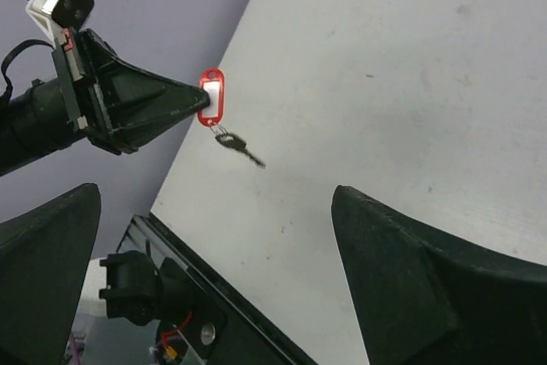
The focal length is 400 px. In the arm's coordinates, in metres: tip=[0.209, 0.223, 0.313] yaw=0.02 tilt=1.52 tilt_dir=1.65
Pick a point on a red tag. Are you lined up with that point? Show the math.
Red tag: at (212, 95)
Going straight down, the gripper lands at: (507, 316)
Offset right in the picture ≈ -0.082 m
Offset up in the picture ≈ 0.147 m
Picture right, in the arm's axes = (cos(yaw), sin(yaw)) = (cos(0.02), sin(0.02)) = (1.000, 0.020)
Picture up, in the arm's axes = (-sin(yaw), cos(yaw)) = (-0.020, 1.000)
Move = offset right × picture right + offset up × picture up = -0.082 × (1.000, 0.020) + 0.147 × (-0.020, 1.000) = (-0.085, 0.145) m
Target = tip + move = (0.209, 0.223) + (-0.085, 0.145) = (0.124, 0.368) m
Length of the move = √((-0.085)² + 0.145²) = 0.168 m
Lined up (within 0.02 m)? 0.168 ≥ 0.02, so no
